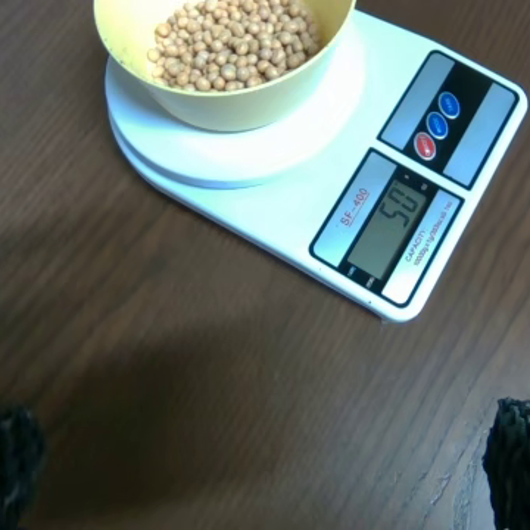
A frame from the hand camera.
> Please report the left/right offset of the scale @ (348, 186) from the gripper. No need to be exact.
right: 4 cm
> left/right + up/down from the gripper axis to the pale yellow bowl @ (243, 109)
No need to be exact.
left: 1 cm / up: 4 cm
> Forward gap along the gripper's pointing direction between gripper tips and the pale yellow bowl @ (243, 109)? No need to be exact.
approx. 15 cm
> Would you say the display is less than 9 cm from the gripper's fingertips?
no
